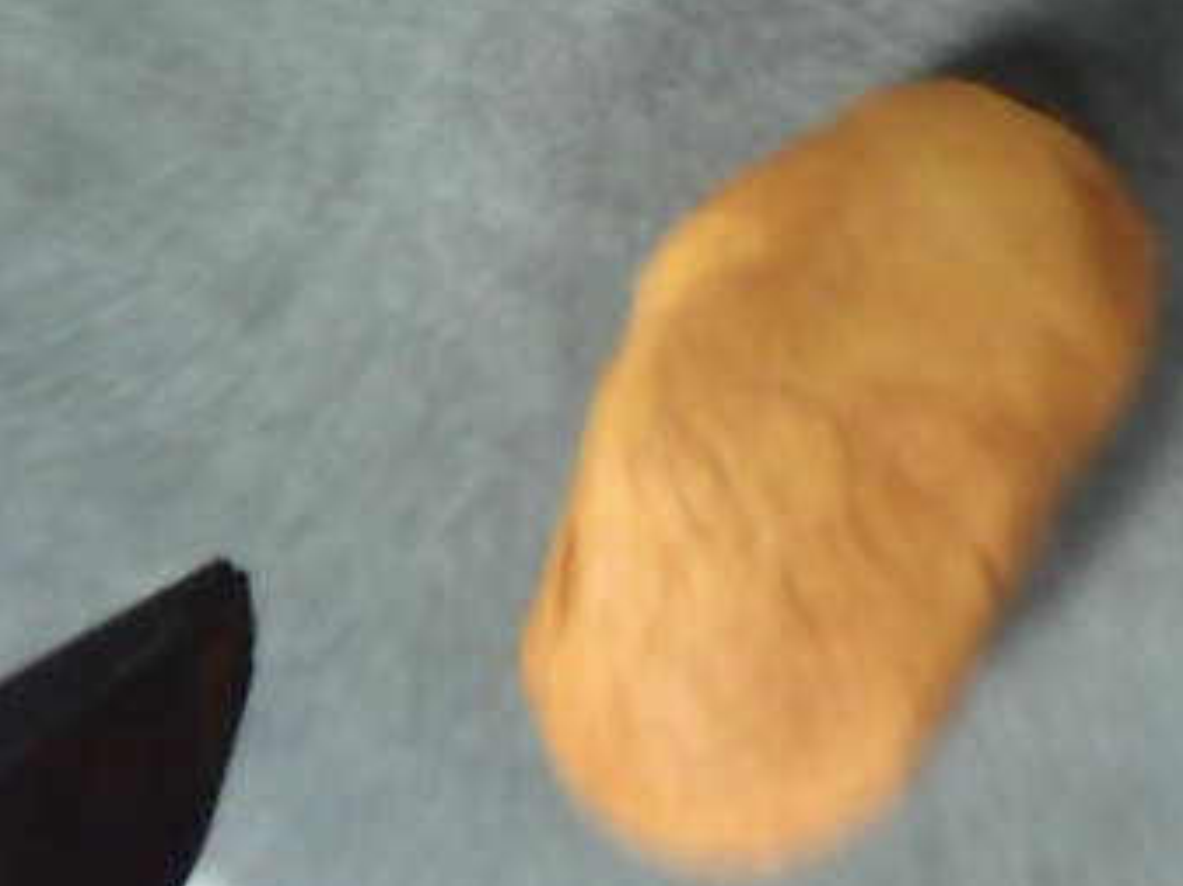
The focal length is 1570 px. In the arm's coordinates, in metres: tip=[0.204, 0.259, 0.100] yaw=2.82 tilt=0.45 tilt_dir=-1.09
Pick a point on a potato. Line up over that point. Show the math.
Potato: at (841, 464)
Where the gripper would land: (896, 514)
Error right in the picture ≈ -0.006 m
Error up in the picture ≈ 0.004 m
Picture right, in the arm's axes = (cos(yaw), sin(yaw)) = (cos(2.82), sin(2.82)) = (-0.949, 0.316)
Picture up, in the arm's axes = (-sin(yaw), cos(yaw)) = (-0.316, -0.949)
Move = error right × picture right + error up × picture up = -0.006 × (-0.949, 0.316) + 0.004 × (-0.316, -0.949) = (0.004, -0.006) m
Target = tip + move = (0.204, 0.259) + (0.004, -0.006) = (0.208, 0.253) m
Distance to move = √(0.004² + (-0.006)²) = 0.007 m
Lined up to begin with (within 0.02 m)? 0.007 < 0.02, so yes
